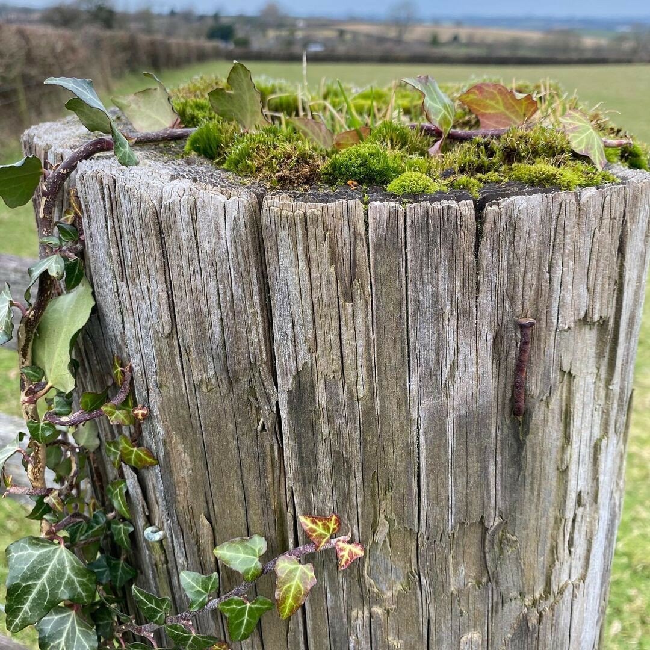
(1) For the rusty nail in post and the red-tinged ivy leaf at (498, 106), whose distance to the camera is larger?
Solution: The red-tinged ivy leaf
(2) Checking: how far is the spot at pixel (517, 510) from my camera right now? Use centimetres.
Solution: 30.7 centimeters
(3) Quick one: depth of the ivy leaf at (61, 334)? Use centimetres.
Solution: 30.5 centimeters
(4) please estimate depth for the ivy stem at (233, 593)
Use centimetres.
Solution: 30.5 centimeters
